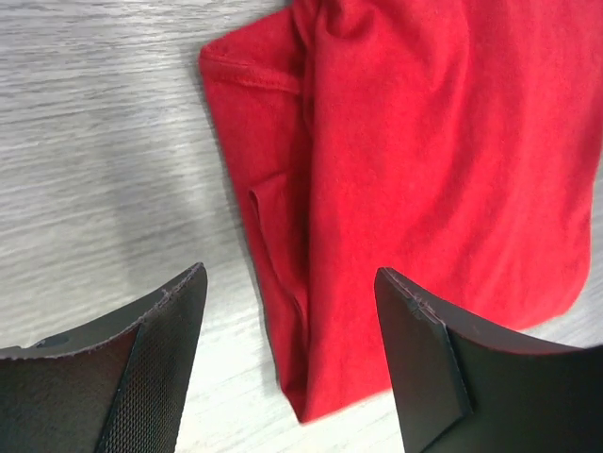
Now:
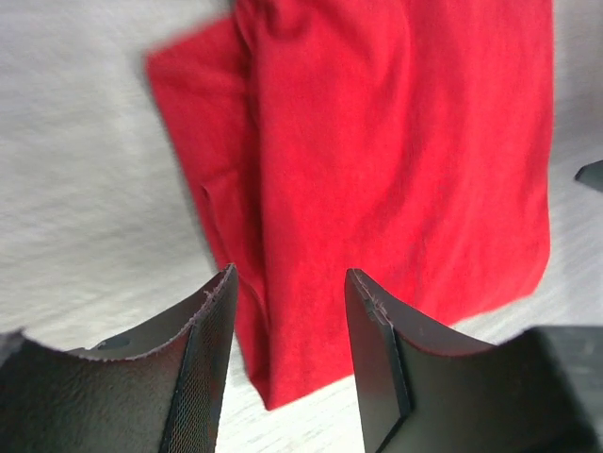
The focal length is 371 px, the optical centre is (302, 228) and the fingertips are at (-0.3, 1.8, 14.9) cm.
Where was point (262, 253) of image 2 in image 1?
[307, 262]
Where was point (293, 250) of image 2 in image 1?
[338, 260]
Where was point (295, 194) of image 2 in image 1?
[344, 203]
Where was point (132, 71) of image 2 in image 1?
[185, 65]
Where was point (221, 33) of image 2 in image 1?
[276, 28]
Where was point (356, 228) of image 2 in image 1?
[402, 241]
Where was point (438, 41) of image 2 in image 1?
[498, 47]
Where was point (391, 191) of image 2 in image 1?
[440, 203]
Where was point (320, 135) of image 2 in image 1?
[374, 142]
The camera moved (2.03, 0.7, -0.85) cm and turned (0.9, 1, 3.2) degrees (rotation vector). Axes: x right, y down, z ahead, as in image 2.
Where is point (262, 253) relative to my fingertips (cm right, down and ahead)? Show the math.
Match in image 1: (307, 262)
Lens distortion: small
Without the rotation = (307, 262) rotated by (-0.9, -1, -3.2) degrees = (303, 268)
Shift in x = 303 - 262 = 41 px
Pixels from centre = 303 - 302 = 1 px
Depth = (focal length * move right - pixels from centre * move ahead) / shift = (371 * 2.03 - 1 * (-0.85)) / 41 = (753.13 - (-0.85)) / 41 = 753.98 / 41 = 18.4 cm
Right of the camera = (x - centre x) * depth / focal length = (262 - 302) * 18.4 / 371 = -2.0 cm
Down from the camera = (y - centre y) * depth / focal length = (253 - 228) * 18.4 / 371 = 1.2 cm
From the fingertips = (right, down, depth) - fingertips = (-2.0, 1.2, 18.4) - (-0.3, 1.8, 14.9) = (-1.7, -0.6, 3.5) cm
Between the fingers? no
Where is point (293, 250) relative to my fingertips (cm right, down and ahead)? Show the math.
Match in image 1: (338, 260)
Lens distortion: small
Without the rotation = (338, 260) rotated by (-0.9, -1, -3.2) degrees = (333, 264)
Shift in x = 333 - 293 = 40 px
Pixels from centre = 333 - 302 = 31 px
Depth = (focal length * move right - pixels from centre * move ahead) / shift = (371 * 2.03 - 31 * (-0.85)) / 40 = (753.13 - (-26.35)) / 40 = 779.48 / 40 = 19.5 cm
Right of the camera = (x - centre x) * depth / focal length = (293 - 302) * 19.5 / 371 = -0.5 cm
Down from the camera = (y - centre y) * depth / focal length = (250 - 228) * 19.5 / 371 = 1.2 cm
From the fingertips = (right, down, depth) - fingertips = (-0.5, 1.2, 19.5) - (-0.3, 1.8, 14.9) = (-0.2, -0.6, 4.6) cm
Between the fingers? no
